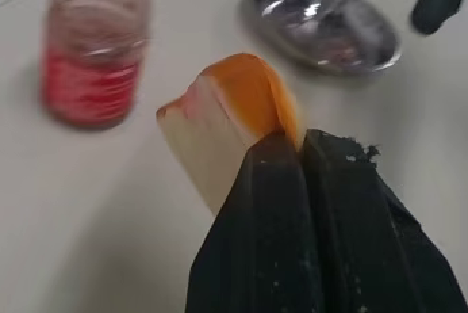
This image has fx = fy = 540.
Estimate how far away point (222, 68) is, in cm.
10.8
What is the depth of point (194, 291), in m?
0.063
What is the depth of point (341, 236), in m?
0.065
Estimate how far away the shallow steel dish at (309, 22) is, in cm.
47.5
